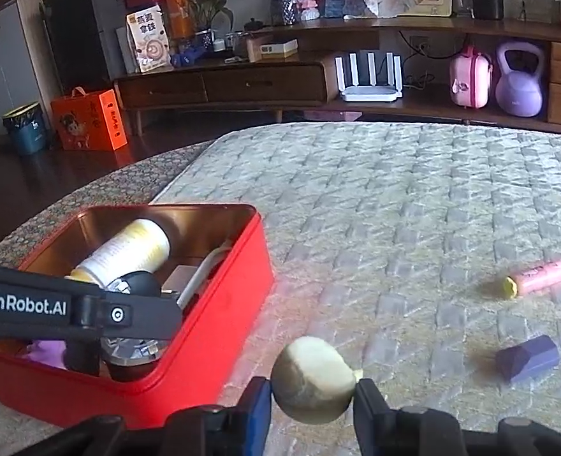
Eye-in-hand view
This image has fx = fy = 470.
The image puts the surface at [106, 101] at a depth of 2.22 meters.
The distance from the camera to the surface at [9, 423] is 0.28 meters.
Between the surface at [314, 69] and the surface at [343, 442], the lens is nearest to the surface at [343, 442].
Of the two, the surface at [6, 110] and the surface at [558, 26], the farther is the surface at [6, 110].
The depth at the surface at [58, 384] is 0.24 meters.
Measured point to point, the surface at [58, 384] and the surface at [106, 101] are 2.24 meters apart.
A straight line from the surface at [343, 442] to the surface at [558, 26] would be 1.78 meters long.
